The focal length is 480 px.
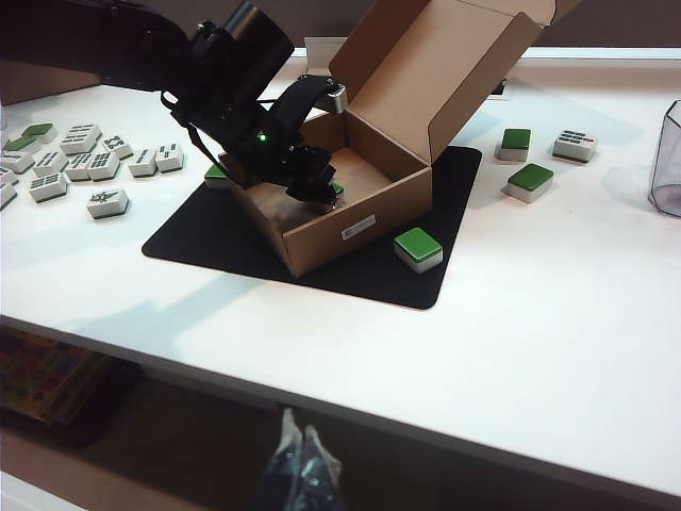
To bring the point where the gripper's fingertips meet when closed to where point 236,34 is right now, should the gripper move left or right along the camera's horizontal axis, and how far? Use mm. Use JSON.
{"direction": "left", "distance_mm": 84}

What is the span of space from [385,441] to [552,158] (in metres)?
0.822

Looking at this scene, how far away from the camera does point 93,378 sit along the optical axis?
1231 mm

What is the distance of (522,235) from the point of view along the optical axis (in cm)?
52.5

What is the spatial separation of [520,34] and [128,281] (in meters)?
0.498

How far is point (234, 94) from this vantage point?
42.9cm

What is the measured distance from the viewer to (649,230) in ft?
1.658

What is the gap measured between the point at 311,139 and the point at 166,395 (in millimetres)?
973

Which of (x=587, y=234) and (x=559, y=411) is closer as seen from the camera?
(x=559, y=411)

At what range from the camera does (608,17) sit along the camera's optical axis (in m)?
0.752

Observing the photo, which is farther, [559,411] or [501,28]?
[501,28]

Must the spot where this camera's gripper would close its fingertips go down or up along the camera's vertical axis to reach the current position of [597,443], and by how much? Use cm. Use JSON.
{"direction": "down", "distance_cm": 10.2}

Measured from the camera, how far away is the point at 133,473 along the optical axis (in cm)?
118.9

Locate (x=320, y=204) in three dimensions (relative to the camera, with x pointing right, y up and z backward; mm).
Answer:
(-31, 60, -589)

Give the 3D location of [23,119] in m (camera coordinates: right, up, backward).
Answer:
(-0.623, 0.259, -0.936)

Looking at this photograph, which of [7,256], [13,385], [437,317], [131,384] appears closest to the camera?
[437,317]

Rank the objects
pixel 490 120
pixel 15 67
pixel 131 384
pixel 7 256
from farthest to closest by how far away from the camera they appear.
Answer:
pixel 131 384 > pixel 15 67 > pixel 490 120 > pixel 7 256

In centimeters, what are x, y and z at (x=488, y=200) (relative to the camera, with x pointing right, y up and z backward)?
(16.9, 6.3, -57.6)

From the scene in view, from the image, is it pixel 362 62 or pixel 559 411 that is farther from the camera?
pixel 362 62

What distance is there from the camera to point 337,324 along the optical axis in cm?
46.8

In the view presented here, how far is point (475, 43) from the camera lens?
1.853 feet

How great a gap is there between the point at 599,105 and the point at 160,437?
1216mm

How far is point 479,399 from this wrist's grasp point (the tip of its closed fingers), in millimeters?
330

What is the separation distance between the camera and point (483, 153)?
650 mm

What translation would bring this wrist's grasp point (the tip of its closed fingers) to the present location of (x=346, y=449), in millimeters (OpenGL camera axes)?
(8, -436, -1079)

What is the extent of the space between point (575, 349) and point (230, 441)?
3.330 ft

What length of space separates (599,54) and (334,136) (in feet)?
1.602
